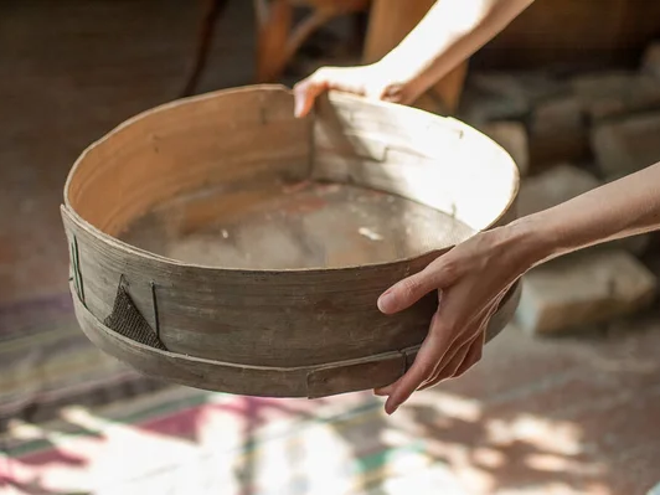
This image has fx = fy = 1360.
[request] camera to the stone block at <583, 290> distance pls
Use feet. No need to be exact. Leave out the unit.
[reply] 6
